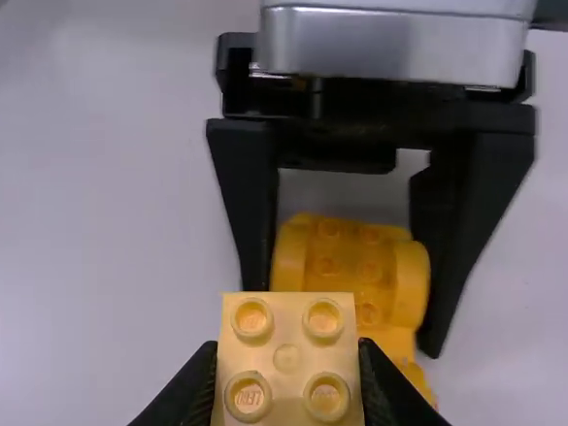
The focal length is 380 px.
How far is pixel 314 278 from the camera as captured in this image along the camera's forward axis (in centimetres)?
13.2

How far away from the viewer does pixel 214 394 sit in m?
0.08

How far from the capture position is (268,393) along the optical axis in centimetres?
7.8

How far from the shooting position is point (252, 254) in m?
0.12

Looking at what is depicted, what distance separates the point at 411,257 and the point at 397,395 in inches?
2.78

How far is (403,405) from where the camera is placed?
62mm

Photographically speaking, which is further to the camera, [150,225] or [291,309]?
[150,225]

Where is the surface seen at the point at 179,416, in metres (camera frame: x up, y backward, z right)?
(-0.034, -0.062, -0.017)

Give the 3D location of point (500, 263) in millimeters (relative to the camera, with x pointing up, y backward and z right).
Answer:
(-23, -171, 98)

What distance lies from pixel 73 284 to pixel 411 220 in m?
0.15

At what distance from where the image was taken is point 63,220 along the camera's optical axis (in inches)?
7.16

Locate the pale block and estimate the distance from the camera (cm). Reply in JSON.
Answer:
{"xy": [286, 392], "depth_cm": 8.0}

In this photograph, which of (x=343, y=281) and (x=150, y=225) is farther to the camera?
(x=150, y=225)

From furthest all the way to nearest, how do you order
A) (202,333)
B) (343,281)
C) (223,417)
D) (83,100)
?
(83,100)
(202,333)
(343,281)
(223,417)

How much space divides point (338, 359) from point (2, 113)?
24.1cm

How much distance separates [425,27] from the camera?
3.25 inches

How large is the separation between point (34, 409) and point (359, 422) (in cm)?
12.7

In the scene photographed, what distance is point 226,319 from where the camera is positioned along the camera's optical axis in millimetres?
90
